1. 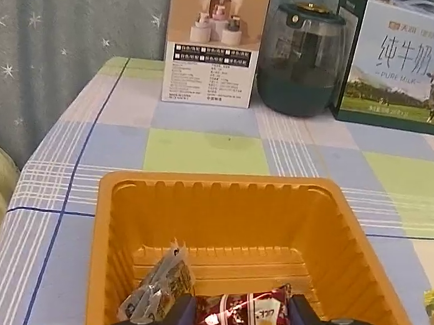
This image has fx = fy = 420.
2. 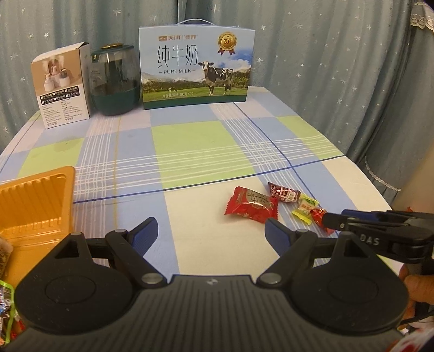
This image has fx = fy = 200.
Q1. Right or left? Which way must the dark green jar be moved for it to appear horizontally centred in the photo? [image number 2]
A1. Right.

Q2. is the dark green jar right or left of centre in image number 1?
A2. Right.

